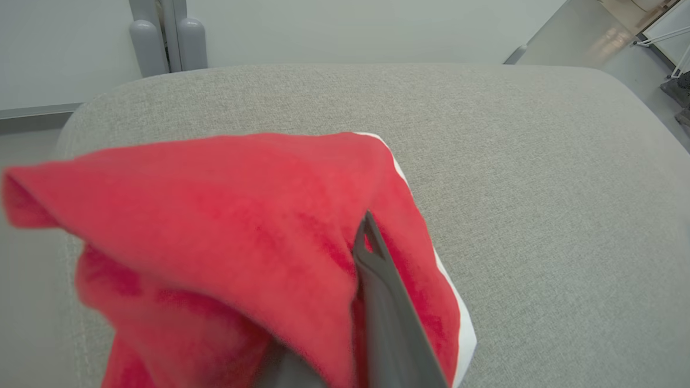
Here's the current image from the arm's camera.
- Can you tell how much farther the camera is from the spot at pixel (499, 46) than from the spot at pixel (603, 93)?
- 31.7 cm
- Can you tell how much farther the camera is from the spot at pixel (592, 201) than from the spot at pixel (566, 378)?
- 11.2 cm
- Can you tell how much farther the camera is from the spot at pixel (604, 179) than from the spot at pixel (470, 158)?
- 6.6 cm
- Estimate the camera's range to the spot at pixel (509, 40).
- 82.6 cm
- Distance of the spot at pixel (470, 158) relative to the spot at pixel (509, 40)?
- 74.8 cm
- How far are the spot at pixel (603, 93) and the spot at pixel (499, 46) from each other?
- 40.2 cm
